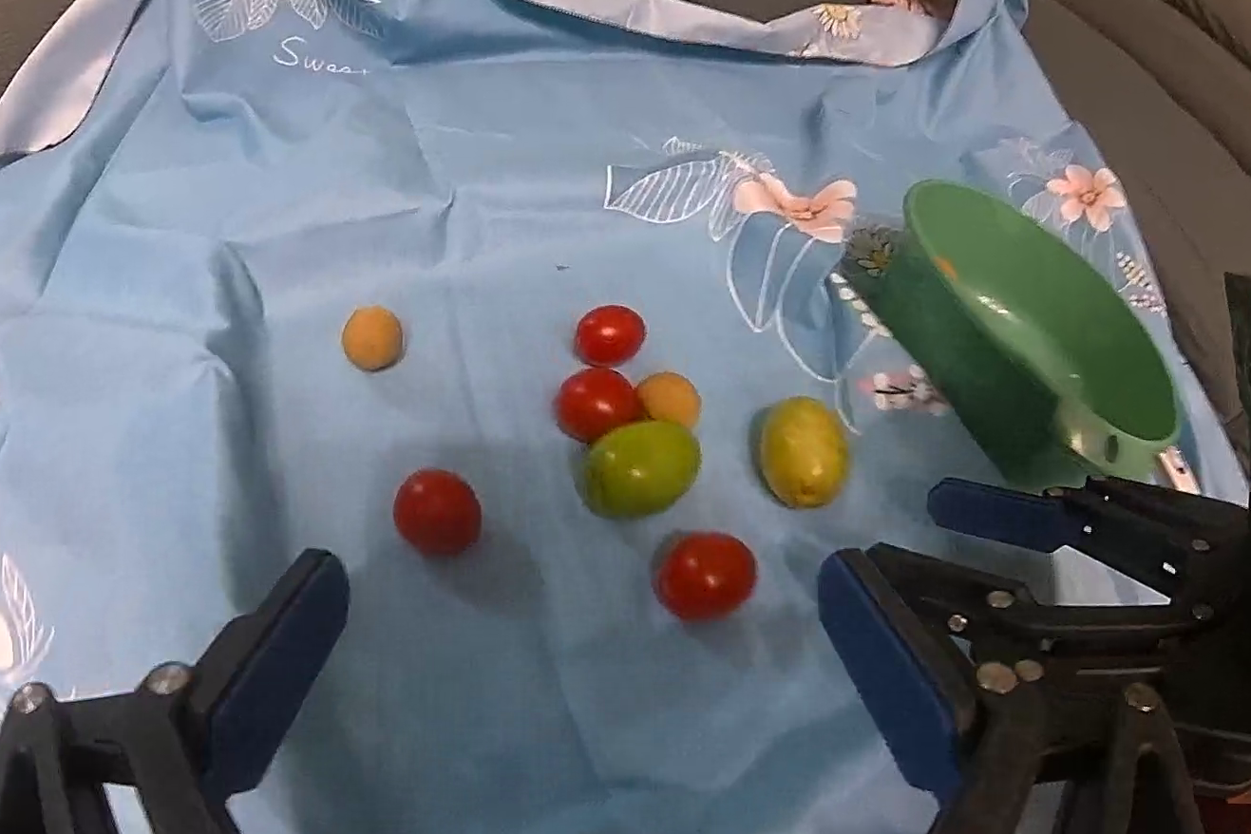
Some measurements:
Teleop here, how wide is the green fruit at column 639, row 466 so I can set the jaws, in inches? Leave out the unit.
1.6
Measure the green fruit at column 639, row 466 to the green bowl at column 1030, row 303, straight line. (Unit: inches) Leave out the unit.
12.9
